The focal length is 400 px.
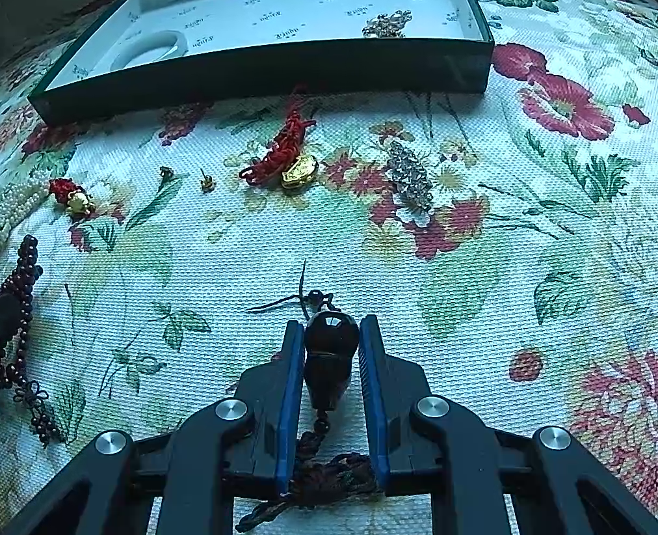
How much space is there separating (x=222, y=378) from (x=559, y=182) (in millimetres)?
176

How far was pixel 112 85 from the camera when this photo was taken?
217 millimetres

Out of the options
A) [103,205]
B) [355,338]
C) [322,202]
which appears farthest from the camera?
[103,205]

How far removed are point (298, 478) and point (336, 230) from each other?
0.10 m

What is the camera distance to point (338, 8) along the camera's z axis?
274 millimetres

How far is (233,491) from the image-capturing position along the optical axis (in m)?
0.07

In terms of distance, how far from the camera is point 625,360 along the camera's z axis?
124 millimetres

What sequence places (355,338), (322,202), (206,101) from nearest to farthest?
(355,338) → (322,202) → (206,101)

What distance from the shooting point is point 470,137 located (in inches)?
7.43

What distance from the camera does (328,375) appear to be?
0.392 feet

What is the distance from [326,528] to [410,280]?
0.10 meters

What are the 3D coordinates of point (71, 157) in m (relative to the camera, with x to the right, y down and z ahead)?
(-0.181, -0.073, 0.230)

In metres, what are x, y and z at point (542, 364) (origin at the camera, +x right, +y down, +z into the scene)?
(0.079, 0.038, 0.131)

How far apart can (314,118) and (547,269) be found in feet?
0.47

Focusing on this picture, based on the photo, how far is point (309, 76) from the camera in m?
0.21

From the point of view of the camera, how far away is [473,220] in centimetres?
16.5

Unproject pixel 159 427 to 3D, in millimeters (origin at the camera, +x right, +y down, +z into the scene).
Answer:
(-66, 64, 138)

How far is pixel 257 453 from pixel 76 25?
665 mm

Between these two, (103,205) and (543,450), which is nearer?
(543,450)

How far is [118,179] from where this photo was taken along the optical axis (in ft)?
0.69

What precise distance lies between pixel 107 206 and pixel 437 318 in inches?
7.17

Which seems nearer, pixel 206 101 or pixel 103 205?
pixel 103 205

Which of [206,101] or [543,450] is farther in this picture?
[206,101]
